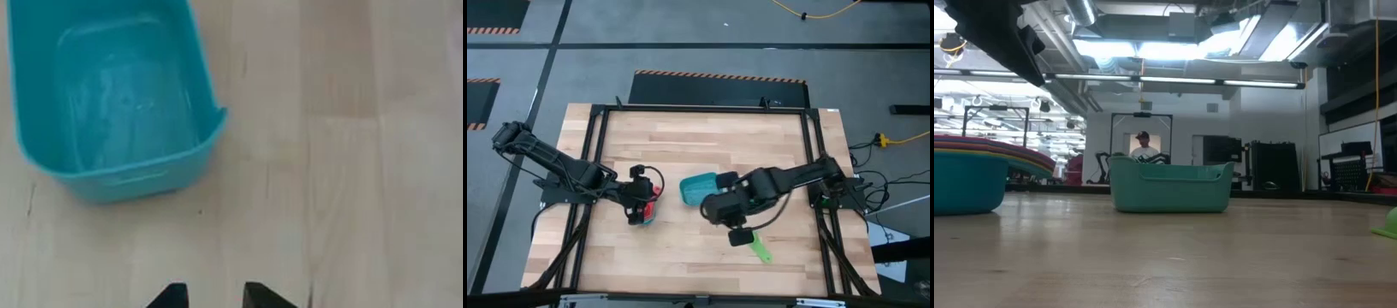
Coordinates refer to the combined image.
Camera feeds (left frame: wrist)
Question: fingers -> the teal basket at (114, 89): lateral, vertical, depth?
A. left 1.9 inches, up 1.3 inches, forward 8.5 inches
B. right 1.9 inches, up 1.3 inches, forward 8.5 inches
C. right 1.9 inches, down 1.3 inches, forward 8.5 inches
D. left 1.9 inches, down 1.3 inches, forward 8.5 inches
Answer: A

